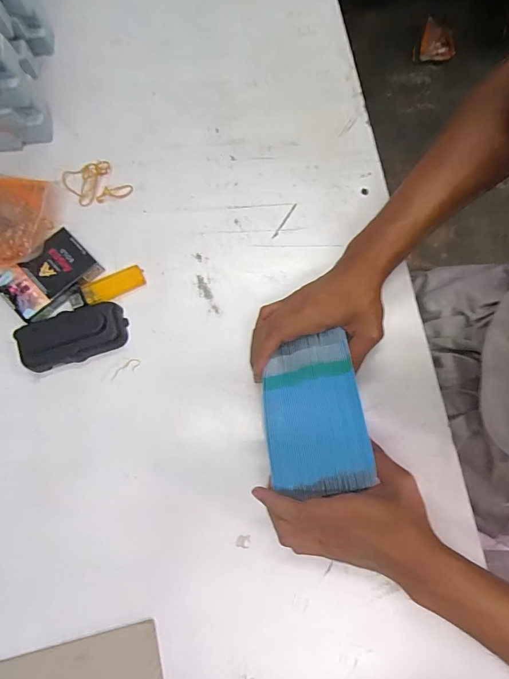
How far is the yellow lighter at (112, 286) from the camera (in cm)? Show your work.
Edges: (69, 303), (144, 274)
Physical span ≈ 8.7 cm
Span in pixels = √((144 - 69)² + (303 - 274)²) = 80 px
Focal length ≈ 360 px
Depth = focal length × physical span / span in pixels = 360 × 8.7 / 80 = 39.1 cm
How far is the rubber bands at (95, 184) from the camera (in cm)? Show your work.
Edges: (61, 176), (133, 190)
Physical span ≈ 8.7 cm
Span in pixels = √((133 - 61)² + (190 - 176)²) = 73 px
Depth = focal length × physical span / span in pixels = 360 × 8.7 / 73 = 42.9 cm
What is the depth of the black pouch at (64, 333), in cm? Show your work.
Edges: (18, 353), (128, 320)
Physical span ≈ 12.1 cm
Span in pixels = √((128 - 18)² + (353 - 320)²) = 115 px
Depth = focal length × physical span / span in pixels = 360 × 12.1 / 115 = 37.9 cm
